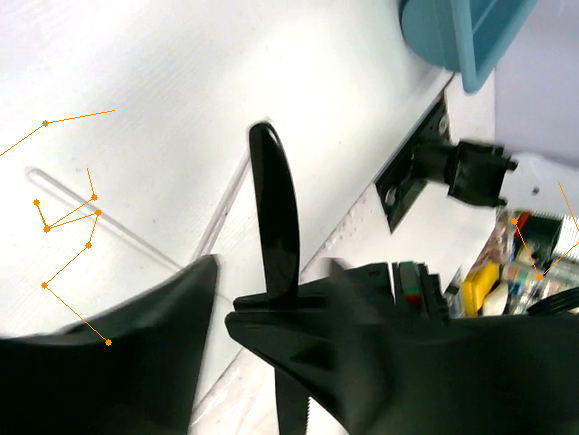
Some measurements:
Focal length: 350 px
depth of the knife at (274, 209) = 0.13 metres
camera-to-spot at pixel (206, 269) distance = 0.14 metres
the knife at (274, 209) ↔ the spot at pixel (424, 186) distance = 0.54 metres
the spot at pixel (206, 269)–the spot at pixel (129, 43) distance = 0.18 metres
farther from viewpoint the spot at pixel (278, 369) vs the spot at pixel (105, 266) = the spot at pixel (105, 266)
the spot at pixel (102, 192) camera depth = 0.25 metres
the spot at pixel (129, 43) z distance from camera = 0.23 metres
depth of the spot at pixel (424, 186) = 0.61 metres
